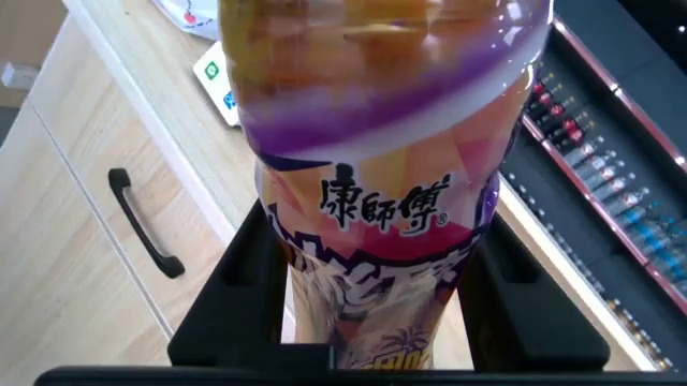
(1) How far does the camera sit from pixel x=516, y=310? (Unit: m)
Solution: That's 0.072m.
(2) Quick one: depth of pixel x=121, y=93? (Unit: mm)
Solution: Estimated at 354mm.
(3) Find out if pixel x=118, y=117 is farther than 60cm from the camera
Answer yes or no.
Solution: No
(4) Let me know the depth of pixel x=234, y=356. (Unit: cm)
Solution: 6.3cm from the camera.
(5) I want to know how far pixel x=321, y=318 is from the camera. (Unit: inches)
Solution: It's roughly 3.9in from the lens.
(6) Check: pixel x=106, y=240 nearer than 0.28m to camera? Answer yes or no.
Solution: No
